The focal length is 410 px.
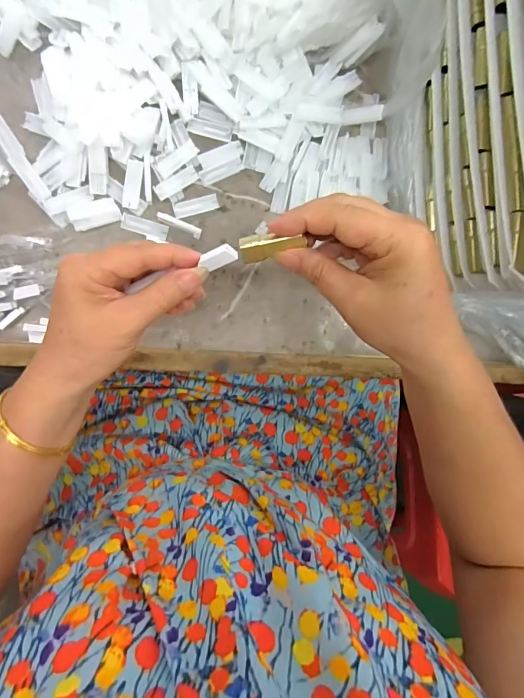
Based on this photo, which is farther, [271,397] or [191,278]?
[271,397]

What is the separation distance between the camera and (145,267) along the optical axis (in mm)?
246

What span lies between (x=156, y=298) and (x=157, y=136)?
0.193 meters

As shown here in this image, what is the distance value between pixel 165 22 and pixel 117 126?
0.311 ft

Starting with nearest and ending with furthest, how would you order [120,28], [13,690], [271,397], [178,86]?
[13,690]
[120,28]
[178,86]
[271,397]

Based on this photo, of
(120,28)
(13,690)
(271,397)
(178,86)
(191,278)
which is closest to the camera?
(13,690)

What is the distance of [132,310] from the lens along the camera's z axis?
0.794ft

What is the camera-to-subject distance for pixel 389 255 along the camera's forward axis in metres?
0.219

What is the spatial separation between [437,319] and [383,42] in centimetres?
28.1

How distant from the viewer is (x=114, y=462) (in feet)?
1.320

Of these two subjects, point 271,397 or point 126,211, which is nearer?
point 126,211

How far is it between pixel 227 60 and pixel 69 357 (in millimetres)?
293

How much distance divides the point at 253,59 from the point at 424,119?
6.23 inches

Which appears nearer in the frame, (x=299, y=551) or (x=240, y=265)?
(x=299, y=551)

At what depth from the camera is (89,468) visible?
410 millimetres

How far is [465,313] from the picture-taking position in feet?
1.341

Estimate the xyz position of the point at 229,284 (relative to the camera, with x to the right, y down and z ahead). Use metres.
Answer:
(-0.032, -0.063, 0.389)

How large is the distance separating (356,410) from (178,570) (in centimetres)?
29.4

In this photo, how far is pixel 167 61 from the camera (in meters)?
0.347

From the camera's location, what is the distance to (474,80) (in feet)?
0.972

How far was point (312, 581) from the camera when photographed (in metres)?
0.229

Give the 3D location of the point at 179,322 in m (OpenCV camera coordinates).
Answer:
(-0.078, -0.026, 0.379)

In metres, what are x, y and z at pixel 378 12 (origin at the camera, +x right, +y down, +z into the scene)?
(0.098, -0.287, 0.342)
